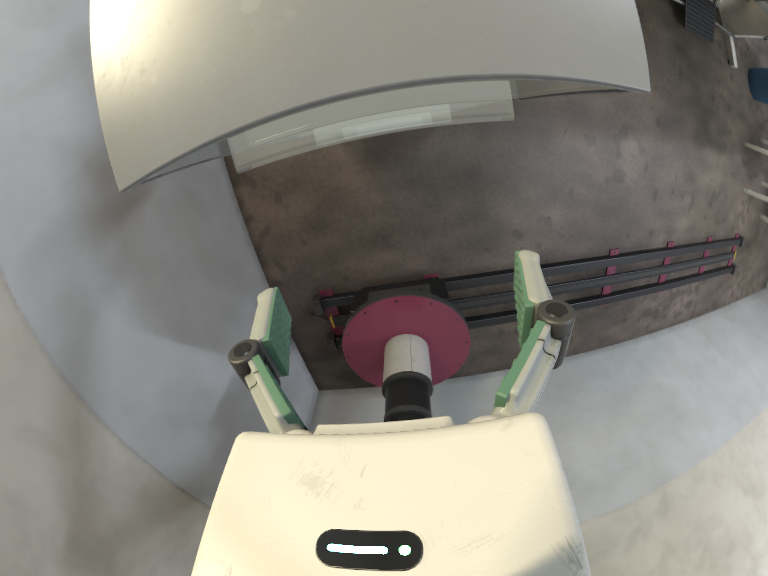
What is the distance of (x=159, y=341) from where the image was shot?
59.1cm

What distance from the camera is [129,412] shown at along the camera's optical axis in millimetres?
443

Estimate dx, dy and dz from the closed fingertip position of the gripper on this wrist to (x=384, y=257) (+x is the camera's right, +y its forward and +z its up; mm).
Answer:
(-5, 988, 120)

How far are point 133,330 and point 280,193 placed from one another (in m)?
0.71

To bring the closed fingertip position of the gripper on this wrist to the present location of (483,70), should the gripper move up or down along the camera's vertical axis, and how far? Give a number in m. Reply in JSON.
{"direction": "up", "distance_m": 0.113}

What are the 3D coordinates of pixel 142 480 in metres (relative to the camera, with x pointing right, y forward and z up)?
(-0.562, 0.408, -0.448)

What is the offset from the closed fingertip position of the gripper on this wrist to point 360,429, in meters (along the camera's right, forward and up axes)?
(-0.012, -0.093, -0.034)

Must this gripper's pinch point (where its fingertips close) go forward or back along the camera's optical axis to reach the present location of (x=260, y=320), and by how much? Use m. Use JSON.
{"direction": "back", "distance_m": 0.026}

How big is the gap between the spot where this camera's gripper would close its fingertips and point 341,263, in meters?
1.03

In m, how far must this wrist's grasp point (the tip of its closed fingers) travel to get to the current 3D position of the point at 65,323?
0.65

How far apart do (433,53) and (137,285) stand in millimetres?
769

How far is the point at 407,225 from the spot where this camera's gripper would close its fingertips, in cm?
94.7

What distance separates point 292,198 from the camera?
1030 mm

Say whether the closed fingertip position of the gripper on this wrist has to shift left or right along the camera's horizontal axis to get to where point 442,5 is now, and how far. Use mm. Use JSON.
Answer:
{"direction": "right", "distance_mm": 24}

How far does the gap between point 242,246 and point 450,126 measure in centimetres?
89.2

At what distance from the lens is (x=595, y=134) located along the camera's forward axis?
32.21 inches

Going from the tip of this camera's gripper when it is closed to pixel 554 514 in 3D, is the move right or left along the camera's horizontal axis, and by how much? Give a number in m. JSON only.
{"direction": "right", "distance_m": 0.023}

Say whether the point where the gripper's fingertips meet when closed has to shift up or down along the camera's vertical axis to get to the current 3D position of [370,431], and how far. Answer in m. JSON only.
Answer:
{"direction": "down", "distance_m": 0.034}

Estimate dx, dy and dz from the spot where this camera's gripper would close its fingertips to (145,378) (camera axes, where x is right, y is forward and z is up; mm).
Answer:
(-582, 361, -218)

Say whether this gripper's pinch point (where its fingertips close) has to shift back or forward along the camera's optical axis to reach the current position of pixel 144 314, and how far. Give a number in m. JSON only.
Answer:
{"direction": "forward", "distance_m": 0.396}
